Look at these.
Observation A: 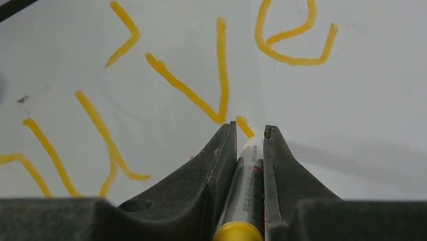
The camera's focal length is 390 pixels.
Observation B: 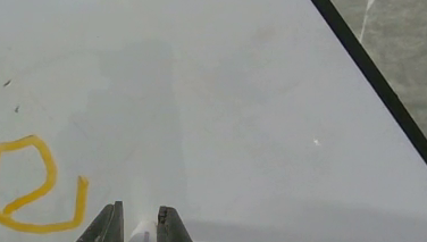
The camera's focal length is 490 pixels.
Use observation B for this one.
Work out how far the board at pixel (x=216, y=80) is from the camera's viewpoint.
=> around 7.5 inches
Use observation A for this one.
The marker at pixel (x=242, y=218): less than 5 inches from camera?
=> yes
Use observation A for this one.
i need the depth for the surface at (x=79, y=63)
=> around 7.5 inches
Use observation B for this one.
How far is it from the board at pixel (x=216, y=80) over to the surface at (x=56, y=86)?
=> around 2.4 inches
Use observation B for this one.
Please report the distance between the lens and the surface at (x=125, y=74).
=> around 7.3 inches
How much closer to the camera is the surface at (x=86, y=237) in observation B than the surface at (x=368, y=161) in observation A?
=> 3.4 inches
